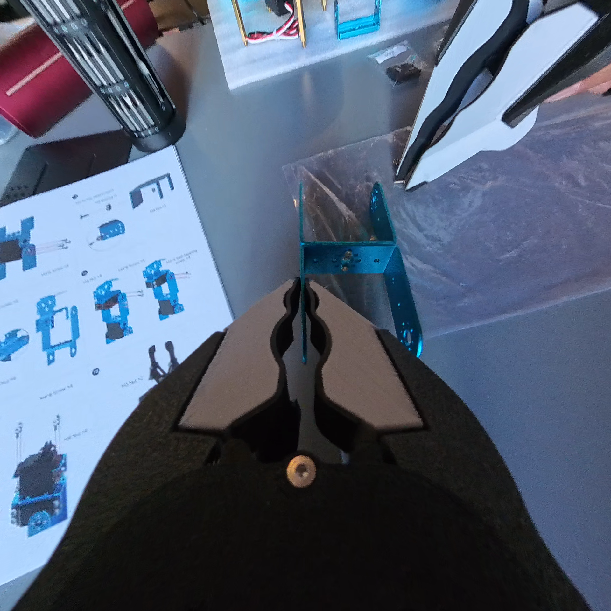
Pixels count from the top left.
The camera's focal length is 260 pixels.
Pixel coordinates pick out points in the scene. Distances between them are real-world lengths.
The segment joining pixel (98, 104) and pixel (187, 182) has a length of 19.0 cm.
Between pixel (187, 182) and pixel (98, 104), the nearer to the camera turns out to be pixel (187, 182).
The distance from the blue bracket located at (347, 261) to pixel (351, 155) is 11.9 cm.
In the real scene, pixel (382, 311) and pixel (514, 528) are separated by 12.5 cm, point to point.
